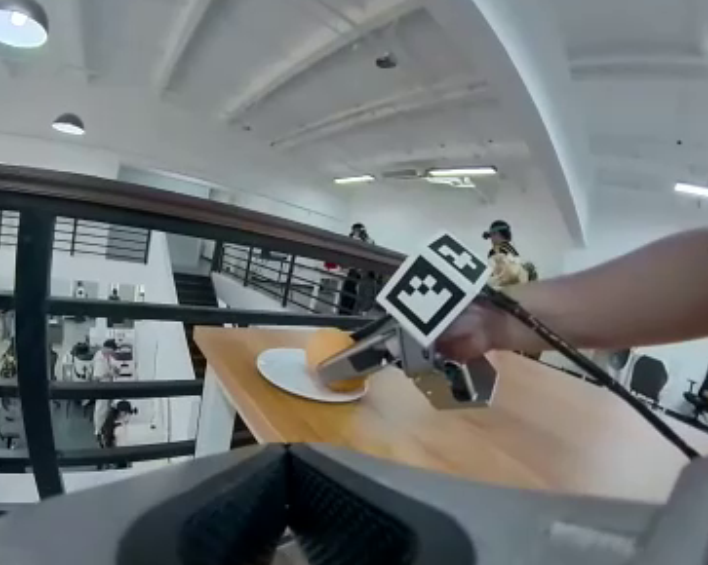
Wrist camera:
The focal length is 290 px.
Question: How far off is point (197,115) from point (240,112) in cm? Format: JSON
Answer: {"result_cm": 105}

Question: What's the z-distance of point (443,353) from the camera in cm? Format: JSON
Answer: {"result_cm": 29}

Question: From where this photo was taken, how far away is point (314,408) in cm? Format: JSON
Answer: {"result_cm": 32}

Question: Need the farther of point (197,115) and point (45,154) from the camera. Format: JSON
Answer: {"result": "point (197,115)"}

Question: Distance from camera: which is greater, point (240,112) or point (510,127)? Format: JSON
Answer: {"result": "point (240,112)"}

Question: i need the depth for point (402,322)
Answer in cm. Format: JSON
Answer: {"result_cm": 27}

